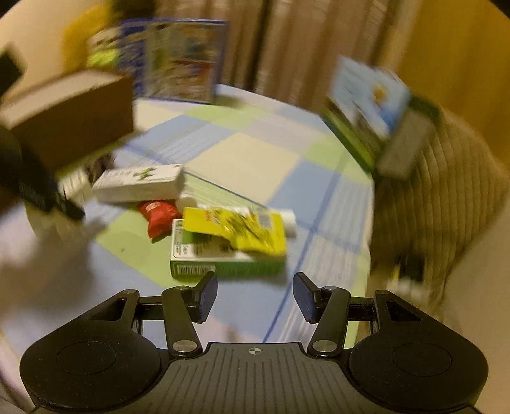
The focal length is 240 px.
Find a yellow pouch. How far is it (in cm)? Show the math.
Location: (261, 231)
Endpoints: (232, 247), (238, 212)
Apparent size = sqrt((238 - 232)**2 + (247 - 212)**2) = 36 px
Physical size ~ 3.5 cm
Distance from the camera = focal length * physical size / apparent size = 240 * 3.5 / 36 = 23.3 cm
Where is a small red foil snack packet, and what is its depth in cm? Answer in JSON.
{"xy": [160, 213], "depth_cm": 25.0}
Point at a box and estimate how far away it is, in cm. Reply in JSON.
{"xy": [155, 182], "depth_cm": 24.6}
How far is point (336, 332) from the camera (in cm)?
6.3
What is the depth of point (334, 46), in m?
1.079
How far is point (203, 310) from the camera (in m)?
0.096
